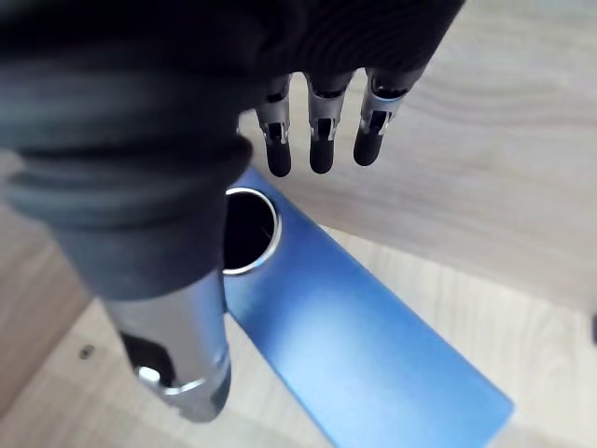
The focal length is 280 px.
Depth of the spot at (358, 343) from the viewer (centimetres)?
12 centimetres.
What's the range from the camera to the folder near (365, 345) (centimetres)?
12 centimetres.
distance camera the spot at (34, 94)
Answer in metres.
0.04 metres.
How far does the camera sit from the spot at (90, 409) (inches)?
11 inches.
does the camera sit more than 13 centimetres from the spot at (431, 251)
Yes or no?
Yes.
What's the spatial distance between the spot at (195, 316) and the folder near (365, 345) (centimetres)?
7 centimetres.
